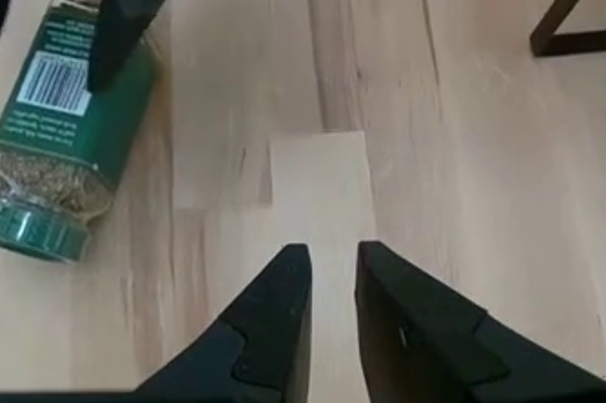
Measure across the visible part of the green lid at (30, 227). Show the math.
True span ~ 1.8 cm
Endpoints: (22, 252), (37, 207)
Span in pixels = sqrt((37 - 22)**2 + (252 - 207)**2) = 47 px
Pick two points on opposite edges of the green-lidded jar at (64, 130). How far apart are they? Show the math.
True span ~ 5.0 cm
Endpoints: (6, 107), (126, 155)
Span in pixels = sqrt((126 - 6)**2 + (155 - 107)**2) = 129 px
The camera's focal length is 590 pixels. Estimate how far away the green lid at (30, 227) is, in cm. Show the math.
Depth = focal length * true span / span in pixels = 590 * 1.8 / 47 = 22.6 cm
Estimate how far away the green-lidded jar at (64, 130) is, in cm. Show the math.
Depth = focal length * true span / span in pixels = 590 * 5.0 / 129 = 22.9 cm
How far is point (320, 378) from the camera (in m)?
0.239
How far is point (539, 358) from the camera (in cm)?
6.4
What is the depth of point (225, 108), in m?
0.276
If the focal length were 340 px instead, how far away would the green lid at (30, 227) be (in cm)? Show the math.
Depth = focal length * true span / span in pixels = 340 * 1.8 / 47 = 13.0 cm
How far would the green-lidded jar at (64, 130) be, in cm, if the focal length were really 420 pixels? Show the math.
Depth = focal length * true span / span in pixels = 420 * 5.0 / 129 = 16.3 cm
